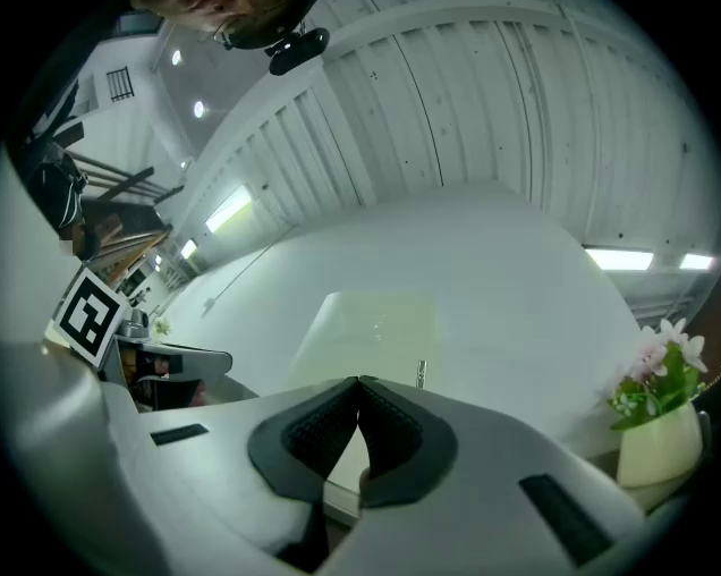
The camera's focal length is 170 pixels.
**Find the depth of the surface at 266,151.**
48.2 in

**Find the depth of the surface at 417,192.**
46.4 in

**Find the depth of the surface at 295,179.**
53.9 in

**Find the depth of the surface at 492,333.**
11.9 in

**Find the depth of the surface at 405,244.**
26.4 in

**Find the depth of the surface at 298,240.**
47.5 in

